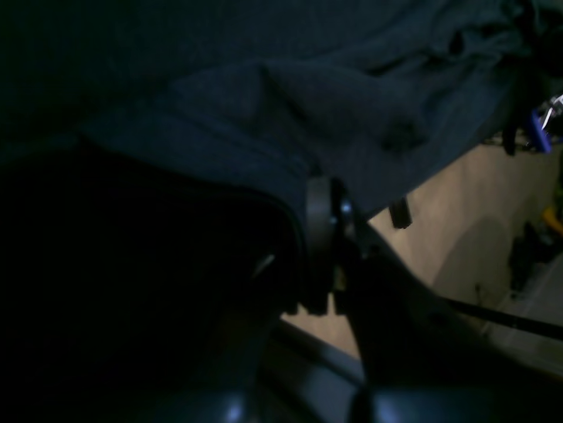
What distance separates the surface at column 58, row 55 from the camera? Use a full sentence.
The surface at column 58, row 55 lies at roughly 109 mm from the camera.
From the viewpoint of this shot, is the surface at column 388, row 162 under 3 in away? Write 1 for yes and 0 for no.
0
